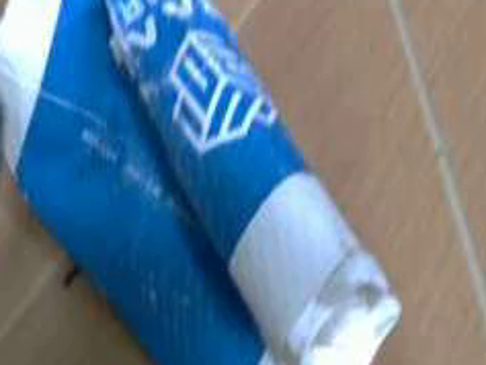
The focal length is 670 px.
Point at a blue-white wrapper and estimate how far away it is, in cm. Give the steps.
Position in the image: (152, 156)
Edges: (95, 283), (287, 139)
Apparent span = sqrt((287 - 95)^2 + (283 - 139)^2) = 240 px
Real span: about 6.2 cm
Depth = focal length * real span / apparent span = 670 * 6.2 / 240 = 17.3 cm
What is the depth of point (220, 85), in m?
0.16
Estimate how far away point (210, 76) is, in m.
0.16
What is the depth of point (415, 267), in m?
0.21
